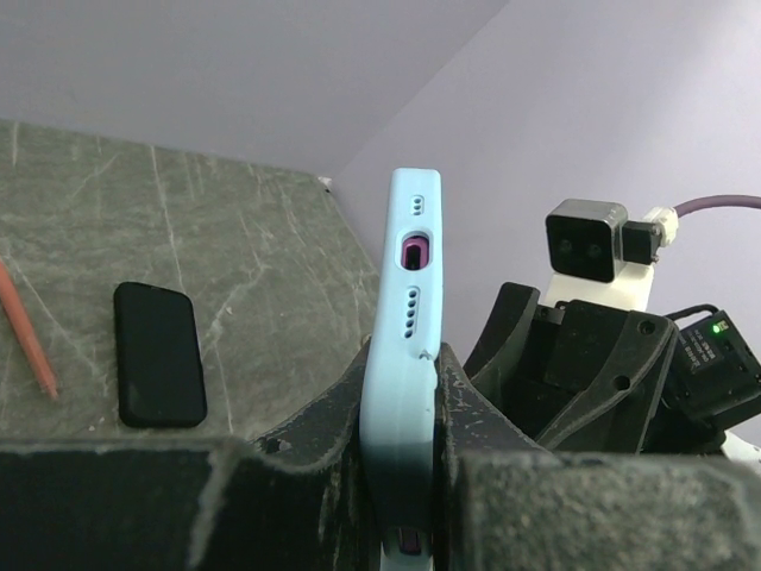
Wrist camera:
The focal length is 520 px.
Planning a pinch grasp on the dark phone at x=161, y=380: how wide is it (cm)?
7.5 centimeters

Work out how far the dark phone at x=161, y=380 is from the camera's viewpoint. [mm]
470 millimeters

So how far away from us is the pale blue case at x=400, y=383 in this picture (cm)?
8.5 centimeters

